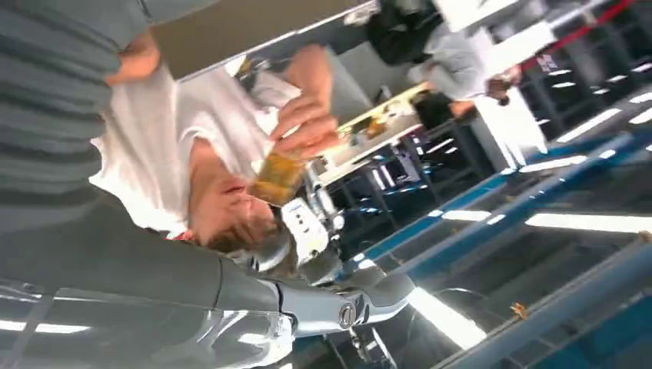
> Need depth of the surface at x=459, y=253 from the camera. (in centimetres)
356.4 cm
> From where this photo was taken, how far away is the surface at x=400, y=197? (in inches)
230.3 in
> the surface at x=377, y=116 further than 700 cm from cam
no
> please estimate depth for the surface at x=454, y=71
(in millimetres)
2165 mm
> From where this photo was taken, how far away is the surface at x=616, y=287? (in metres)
2.065 m
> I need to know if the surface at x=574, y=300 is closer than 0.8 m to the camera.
no
